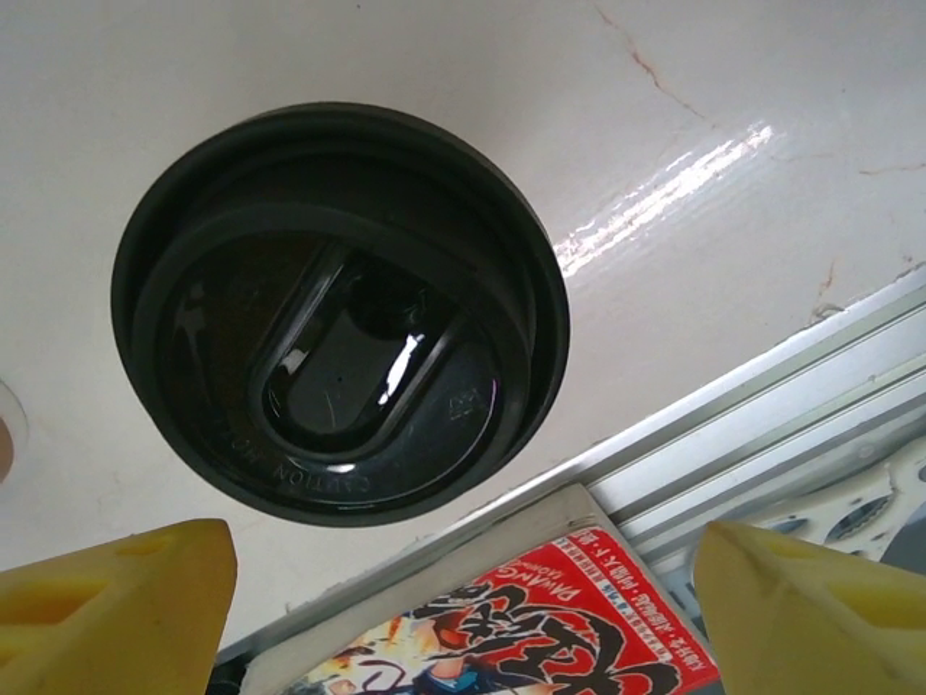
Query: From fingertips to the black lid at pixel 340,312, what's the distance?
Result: 1.8 inches from the fingertips.
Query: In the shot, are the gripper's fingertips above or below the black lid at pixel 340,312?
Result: In the shot, the gripper's fingertips are below the black lid at pixel 340,312.
